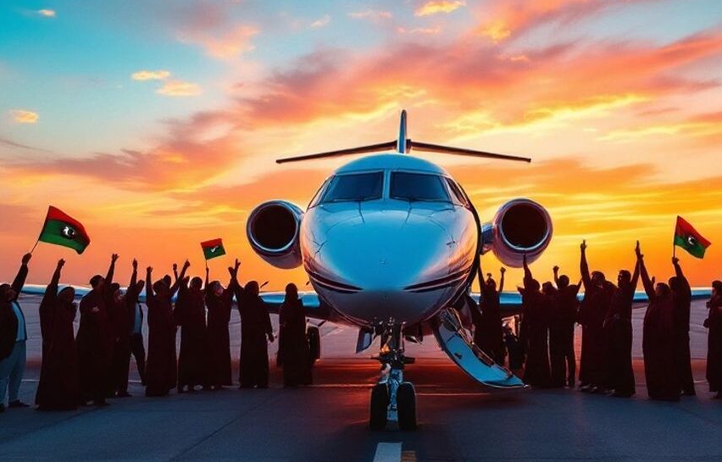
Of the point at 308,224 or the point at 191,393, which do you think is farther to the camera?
the point at 191,393

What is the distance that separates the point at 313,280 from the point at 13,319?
4639 millimetres

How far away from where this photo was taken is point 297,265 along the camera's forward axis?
14.5m

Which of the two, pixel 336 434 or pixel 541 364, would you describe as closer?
pixel 336 434

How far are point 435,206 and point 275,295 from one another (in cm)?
745

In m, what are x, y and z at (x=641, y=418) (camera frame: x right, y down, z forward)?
(3.61, 2.40, 9.49)

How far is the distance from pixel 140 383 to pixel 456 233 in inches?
329

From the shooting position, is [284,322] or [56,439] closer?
[56,439]

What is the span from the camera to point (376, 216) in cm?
869

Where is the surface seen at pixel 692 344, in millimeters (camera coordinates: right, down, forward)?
(10169, 3482, 22520)

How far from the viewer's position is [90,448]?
25.9 ft

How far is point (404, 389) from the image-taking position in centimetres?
876

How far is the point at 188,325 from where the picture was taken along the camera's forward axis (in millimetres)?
12592

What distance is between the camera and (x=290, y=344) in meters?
13.2

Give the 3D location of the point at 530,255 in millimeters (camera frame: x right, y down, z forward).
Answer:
(3206, 464, 13892)

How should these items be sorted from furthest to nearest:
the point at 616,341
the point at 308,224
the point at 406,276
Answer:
the point at 616,341 > the point at 308,224 > the point at 406,276

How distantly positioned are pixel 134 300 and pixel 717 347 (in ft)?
31.1

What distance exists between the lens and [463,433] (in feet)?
28.0

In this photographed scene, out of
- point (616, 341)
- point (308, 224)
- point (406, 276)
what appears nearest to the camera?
point (406, 276)

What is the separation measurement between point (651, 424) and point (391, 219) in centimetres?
408

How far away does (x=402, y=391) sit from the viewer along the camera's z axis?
8.74 meters

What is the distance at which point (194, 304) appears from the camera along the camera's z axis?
1271cm

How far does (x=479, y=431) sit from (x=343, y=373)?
7.41 meters
